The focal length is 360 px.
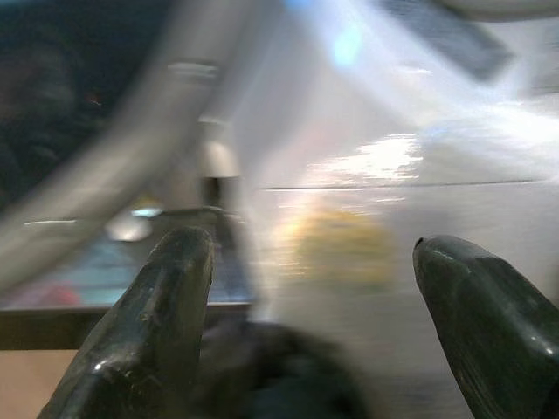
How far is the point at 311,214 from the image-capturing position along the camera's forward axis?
277 mm

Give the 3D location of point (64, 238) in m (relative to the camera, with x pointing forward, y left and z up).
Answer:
(0.149, 0.093, -0.012)

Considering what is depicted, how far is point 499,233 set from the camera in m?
0.263

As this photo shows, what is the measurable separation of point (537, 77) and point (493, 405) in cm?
25.3

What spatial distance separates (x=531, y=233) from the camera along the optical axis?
0.857 ft

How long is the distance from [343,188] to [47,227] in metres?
0.187

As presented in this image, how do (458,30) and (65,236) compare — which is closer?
(65,236)

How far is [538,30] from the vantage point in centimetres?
22.9

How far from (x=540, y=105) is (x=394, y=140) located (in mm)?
103

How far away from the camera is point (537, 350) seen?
57 mm

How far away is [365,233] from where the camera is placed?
0.273m

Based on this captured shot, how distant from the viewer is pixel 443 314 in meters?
0.084

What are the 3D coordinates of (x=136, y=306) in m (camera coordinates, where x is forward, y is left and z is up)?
(0.062, 0.026, -0.017)

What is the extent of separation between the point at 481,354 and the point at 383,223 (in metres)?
0.204

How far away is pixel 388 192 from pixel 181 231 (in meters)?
0.199

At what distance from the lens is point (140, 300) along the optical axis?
63 mm

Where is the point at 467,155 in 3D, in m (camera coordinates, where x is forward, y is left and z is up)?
(0.241, -0.127, 0.038)

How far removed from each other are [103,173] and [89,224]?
2.5 centimetres

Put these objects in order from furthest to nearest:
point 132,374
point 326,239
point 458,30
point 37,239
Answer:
point 326,239, point 458,30, point 37,239, point 132,374

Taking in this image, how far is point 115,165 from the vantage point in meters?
0.143

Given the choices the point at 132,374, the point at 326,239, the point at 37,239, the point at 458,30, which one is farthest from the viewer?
the point at 326,239

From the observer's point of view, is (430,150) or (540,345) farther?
(430,150)
